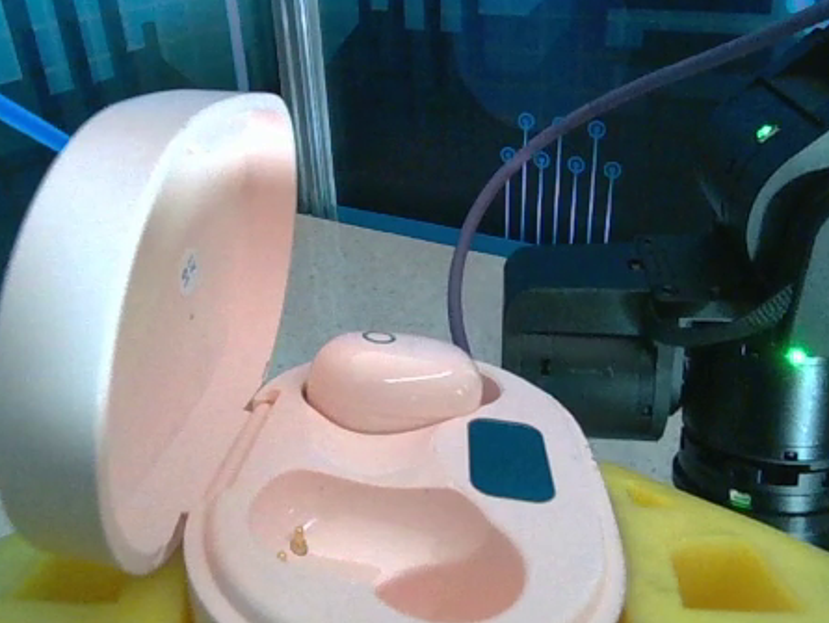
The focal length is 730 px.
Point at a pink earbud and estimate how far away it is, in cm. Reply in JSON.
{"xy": [391, 380], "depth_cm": 8.7}
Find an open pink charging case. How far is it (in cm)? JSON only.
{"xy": [415, 542], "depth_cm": 7.1}
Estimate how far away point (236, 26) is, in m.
0.77
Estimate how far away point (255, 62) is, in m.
0.80
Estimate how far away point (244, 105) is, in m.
0.08
